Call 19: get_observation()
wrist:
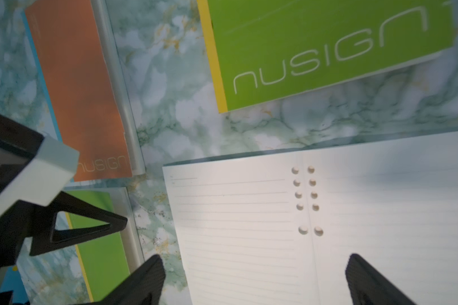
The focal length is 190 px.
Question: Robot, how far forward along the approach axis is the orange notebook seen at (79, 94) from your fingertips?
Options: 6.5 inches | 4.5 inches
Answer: 6.5 inches

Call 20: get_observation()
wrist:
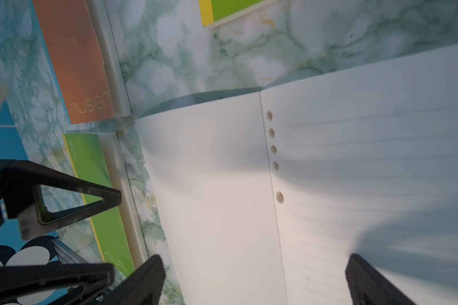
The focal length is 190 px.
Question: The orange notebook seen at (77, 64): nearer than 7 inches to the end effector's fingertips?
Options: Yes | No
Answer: No

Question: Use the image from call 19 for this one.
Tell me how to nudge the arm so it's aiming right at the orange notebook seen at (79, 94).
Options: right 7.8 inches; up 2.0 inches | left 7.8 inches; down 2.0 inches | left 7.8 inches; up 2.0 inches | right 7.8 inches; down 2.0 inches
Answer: left 7.8 inches; up 2.0 inches

